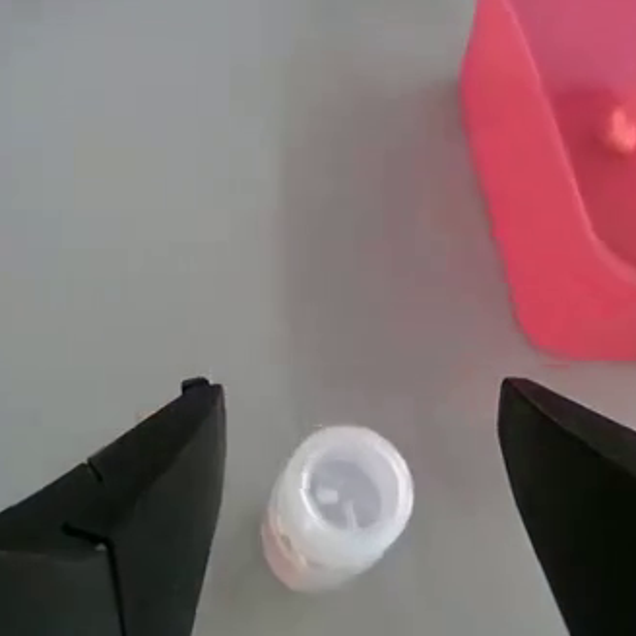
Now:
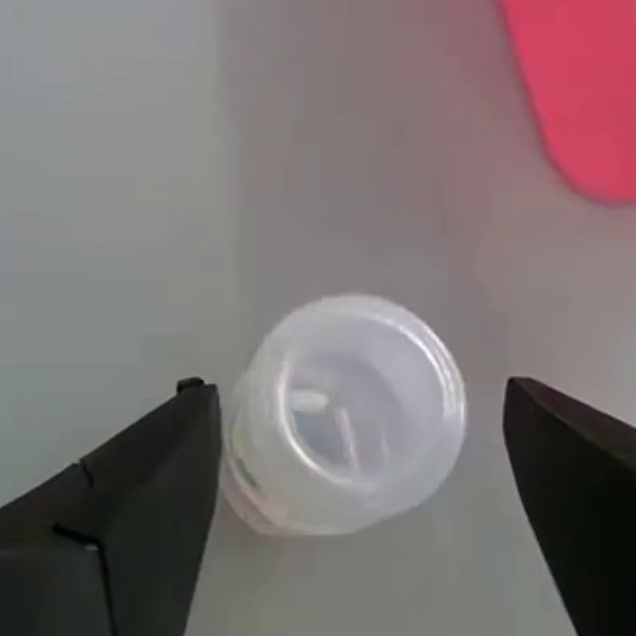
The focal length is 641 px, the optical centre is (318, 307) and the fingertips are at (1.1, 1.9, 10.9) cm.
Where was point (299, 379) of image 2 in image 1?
[319, 477]
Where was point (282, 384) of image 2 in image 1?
[305, 474]
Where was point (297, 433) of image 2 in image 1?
[318, 509]
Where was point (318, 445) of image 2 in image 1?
[332, 520]
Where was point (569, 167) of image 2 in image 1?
[535, 336]
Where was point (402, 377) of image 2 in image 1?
[381, 481]
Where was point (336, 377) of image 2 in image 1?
[344, 479]
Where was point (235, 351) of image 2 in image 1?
[276, 456]
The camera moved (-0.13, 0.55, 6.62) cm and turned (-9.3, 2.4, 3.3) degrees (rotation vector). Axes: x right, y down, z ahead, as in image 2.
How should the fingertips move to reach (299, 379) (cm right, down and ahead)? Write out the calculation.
Same point in image 1: (319, 477)
Lens distortion: small
Without the rotation = (319, 477) rotated by (9.3, -2.4, -3.3) degrees = (299, 370)
Disparity in y = 370 - 379 = -9 px, too small to triangulate
Depth ≈ 10.7 cm
Right of the camera = (x - centre x) · depth / focal length = (299 - 318) · 10.7 / 641 = -0.3 cm
Down from the camera = (y - centre y) · depth / focal length = (379 - 307) · 10.7 / 641 = 1.2 cm
From the fingertips = (right, down, depth) - fingertips = (-0.3, 1.2, 10.7) - (1.1, 1.9, 10.9) = (-1.4, -0.7, -0.2) cm
Between the fingers? yes
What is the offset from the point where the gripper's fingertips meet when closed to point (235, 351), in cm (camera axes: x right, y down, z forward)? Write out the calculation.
Same point in image 1: (276, 456)
Lens distortion: small
Without the rotation = (276, 456) rotated by (9.3, -2.4, -3.3) degrees = (256, 353)
Disparity in x = 256 - 235 = 21 px
Pixels from centre = 256 - 318 = -62 px
Depth = (focal length · move right - pixels from centre · move ahead) / disparity = (641 · (-0.13) - (-62) · 6.62) / 21 = (-83.33 - (-410.44)) / 21 = 327.11 / 21 = 15.6 cm
Right of the camera = (x - centre x) · depth / focal length = (235 - 318) · 15.6 / 641 = -2.0 cm
Down from the camera = (y - centre y) · depth / focal length = (351 - 307) · 15.6 / 641 = 1.1 cm
From the fingertips = (right, down, depth) - fingertips = (-2.0, 1.1, 15.6) - (1.1, 1.9, 10.9) = (-3.1, -0.8, 4.7) cm
Between the fingers? no
